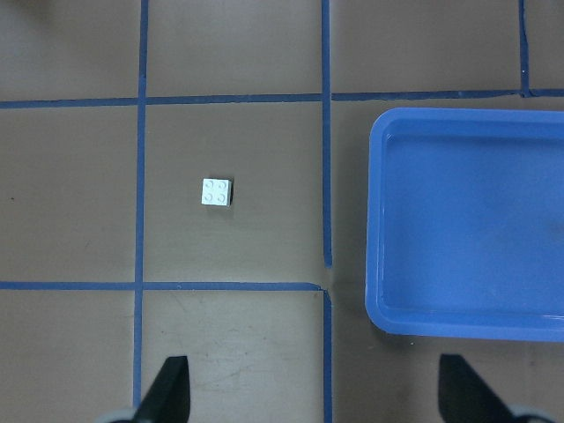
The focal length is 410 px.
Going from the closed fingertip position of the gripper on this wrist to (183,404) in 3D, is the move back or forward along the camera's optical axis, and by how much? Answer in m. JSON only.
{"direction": "back", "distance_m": 0.022}

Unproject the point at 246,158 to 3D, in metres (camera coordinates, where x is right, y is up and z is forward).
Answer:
(-0.051, 0.068, 0.528)

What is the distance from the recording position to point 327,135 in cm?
52.3

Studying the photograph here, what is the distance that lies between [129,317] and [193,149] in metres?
0.234

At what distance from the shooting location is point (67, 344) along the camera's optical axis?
531 millimetres

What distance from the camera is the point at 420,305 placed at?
50.2 cm

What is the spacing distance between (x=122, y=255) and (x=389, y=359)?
365 millimetres

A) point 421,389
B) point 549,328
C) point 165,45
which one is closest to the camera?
point 549,328

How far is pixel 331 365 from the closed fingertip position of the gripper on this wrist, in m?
0.374

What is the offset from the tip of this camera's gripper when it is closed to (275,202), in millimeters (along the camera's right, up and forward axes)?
(-25, 70, 362)

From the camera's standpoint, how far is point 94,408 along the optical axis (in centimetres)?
52.4

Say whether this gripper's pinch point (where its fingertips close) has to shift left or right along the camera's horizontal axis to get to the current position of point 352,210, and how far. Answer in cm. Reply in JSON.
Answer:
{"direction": "right", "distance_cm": 7.2}

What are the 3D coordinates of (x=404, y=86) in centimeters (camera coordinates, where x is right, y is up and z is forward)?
(15.2, 15.8, 51.9)

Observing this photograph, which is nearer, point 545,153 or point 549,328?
point 549,328

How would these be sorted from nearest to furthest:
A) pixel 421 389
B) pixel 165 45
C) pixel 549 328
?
pixel 549 328 < pixel 421 389 < pixel 165 45

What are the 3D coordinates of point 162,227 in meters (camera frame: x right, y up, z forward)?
(-0.160, -0.022, 0.531)

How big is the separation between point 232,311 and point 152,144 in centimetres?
24.2

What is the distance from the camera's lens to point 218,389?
51.5 centimetres

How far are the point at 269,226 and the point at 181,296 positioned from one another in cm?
14.4

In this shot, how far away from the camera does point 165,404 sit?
115mm

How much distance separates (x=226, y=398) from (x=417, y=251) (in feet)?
0.993

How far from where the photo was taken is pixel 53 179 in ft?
1.783

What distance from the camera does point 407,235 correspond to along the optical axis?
1.663 ft

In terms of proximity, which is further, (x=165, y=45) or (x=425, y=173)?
(x=165, y=45)

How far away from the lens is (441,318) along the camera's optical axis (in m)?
0.484

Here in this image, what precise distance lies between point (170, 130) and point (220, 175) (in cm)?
9.0
